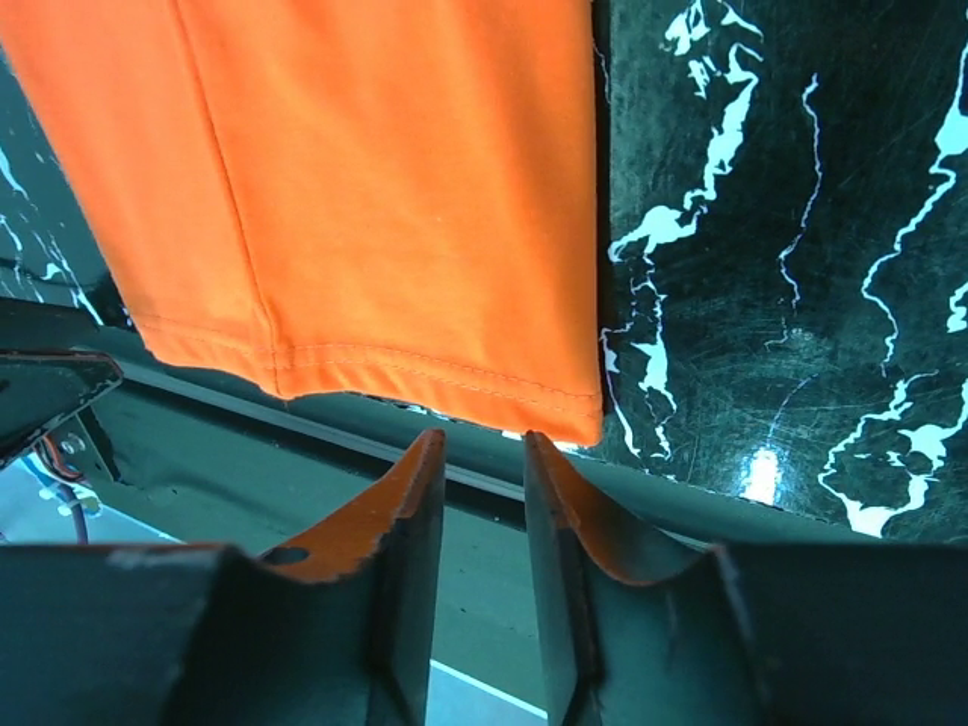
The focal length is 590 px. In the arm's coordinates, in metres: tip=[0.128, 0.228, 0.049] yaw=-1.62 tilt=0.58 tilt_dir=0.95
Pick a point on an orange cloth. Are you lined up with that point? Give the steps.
Orange cloth: pixel (338, 195)
Going straight down, the gripper lands at: (534, 387)
Offset right in the image ≈ -0.064 m
Offset up in the image ≈ 0.048 m
Image right, in the arm's axes = (cos(yaw), sin(yaw)) = (cos(-1.62), sin(-1.62)) = (-0.049, -0.999)
Image up, in the arm's axes = (-sin(yaw), cos(yaw)) = (0.999, -0.049)
Move = offset right × image right + offset up × image up = -0.064 × (-0.049, -0.999) + 0.048 × (0.999, -0.049) = (0.051, 0.062) m
Target = tip + move = (0.128, 0.228) + (0.051, 0.062) = (0.179, 0.290) m
Distance to move = √(0.051² + 0.062²) = 0.080 m
Lined up (within 0.02 m)? 0.080 ≥ 0.02, so no
